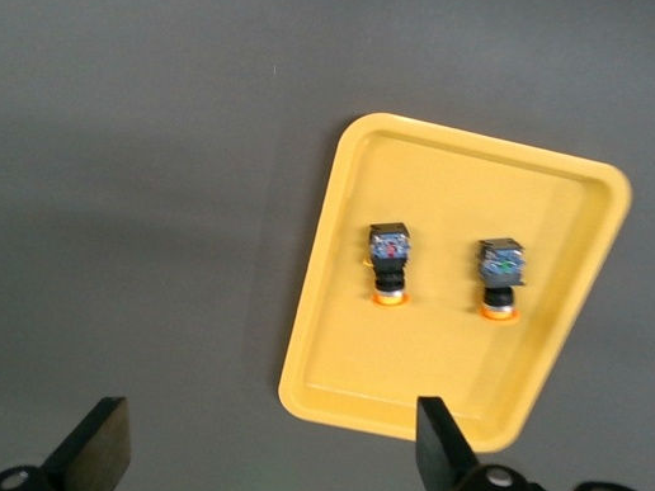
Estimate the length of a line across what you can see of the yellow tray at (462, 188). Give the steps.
Actual size: about 26.5 cm
Edge pixels: (311, 257), (574, 319)
Apparent size = sqrt((574 - 311)^2 + (319 - 257)^2) = 270 px
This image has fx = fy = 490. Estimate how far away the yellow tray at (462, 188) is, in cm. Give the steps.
Distance from the camera = focal length * actual size / apparent size = 490 * 26.5 / 270 = 48.1 cm
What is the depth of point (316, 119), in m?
0.447
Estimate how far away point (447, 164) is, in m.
0.455
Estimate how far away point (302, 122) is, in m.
0.449
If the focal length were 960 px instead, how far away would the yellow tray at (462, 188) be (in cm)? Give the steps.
Distance from the camera = focal length * actual size / apparent size = 960 * 26.5 / 270 = 94.2 cm
